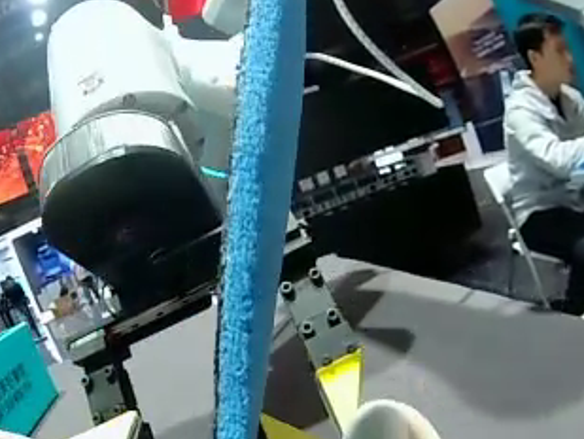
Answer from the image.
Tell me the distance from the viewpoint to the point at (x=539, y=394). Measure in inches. 8.9 inches.
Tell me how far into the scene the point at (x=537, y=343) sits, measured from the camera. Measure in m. 0.287 metres.
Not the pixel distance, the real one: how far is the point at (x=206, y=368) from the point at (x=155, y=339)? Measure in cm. 30.0 centimetres.
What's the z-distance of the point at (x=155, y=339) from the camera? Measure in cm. 75.4 centimetres.
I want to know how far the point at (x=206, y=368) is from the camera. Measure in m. 0.505 metres.
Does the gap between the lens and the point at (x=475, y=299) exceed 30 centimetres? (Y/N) Y.
